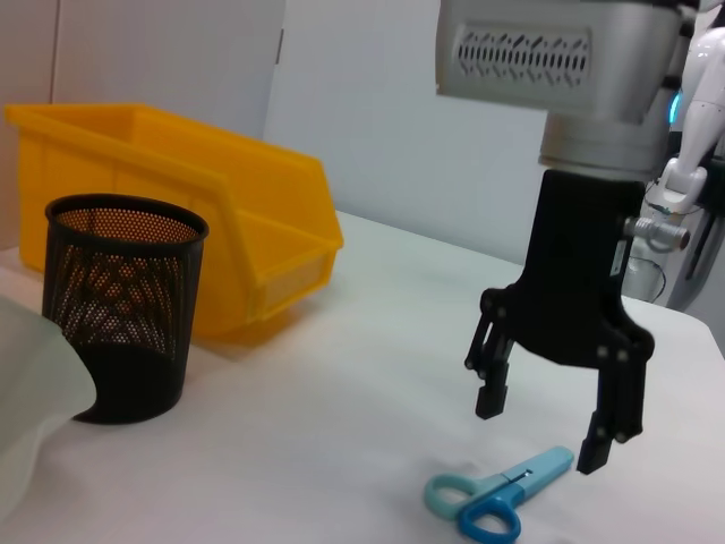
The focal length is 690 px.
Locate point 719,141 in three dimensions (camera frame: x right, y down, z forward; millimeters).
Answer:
(996, -366, 1903)

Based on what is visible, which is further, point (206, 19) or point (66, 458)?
point (206, 19)

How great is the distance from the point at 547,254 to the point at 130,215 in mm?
238

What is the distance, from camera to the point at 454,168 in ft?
2.843

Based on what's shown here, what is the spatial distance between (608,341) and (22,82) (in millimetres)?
450

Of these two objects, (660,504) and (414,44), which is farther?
(414,44)

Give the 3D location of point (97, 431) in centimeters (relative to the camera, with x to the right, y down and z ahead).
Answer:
(-13.5, 8.2, 36.5)

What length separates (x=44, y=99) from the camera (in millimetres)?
545

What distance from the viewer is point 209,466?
1.173 ft

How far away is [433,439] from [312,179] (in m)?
0.232

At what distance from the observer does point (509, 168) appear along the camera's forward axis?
845 mm

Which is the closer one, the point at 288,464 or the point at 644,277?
the point at 288,464

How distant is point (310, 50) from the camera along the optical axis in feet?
2.898

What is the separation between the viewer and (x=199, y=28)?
71.4cm

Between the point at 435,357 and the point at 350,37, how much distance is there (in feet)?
1.595

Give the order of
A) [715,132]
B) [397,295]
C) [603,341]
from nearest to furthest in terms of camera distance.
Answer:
1. [603,341]
2. [397,295]
3. [715,132]

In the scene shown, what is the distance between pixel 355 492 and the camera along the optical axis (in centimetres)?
36.4

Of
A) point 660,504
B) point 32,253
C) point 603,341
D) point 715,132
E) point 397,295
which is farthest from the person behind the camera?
point 715,132

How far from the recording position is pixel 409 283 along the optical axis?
2.292ft

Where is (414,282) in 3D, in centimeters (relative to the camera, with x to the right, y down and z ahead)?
(6.0, 0.8, 70.2)

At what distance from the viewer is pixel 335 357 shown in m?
0.507

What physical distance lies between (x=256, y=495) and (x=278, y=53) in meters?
0.682

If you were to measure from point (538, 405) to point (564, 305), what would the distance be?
0.197m
